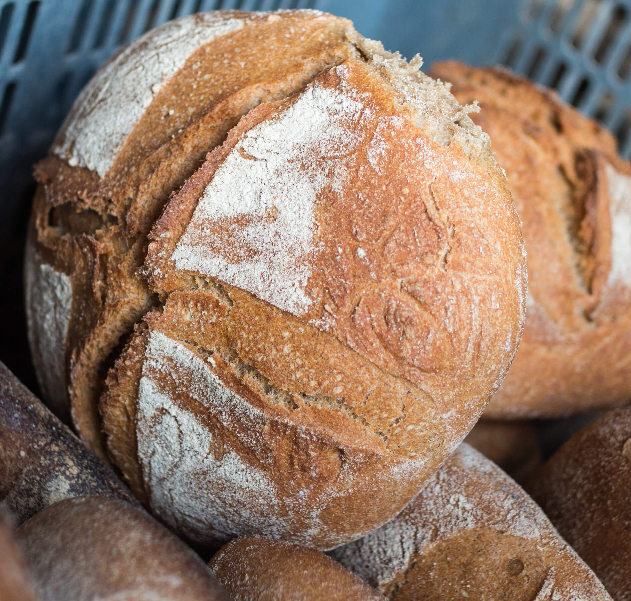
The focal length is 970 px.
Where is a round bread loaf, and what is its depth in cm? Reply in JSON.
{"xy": [272, 276], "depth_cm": 36.3}
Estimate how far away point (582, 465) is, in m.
0.452
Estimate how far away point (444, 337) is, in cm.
35.9
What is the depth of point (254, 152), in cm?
37.1
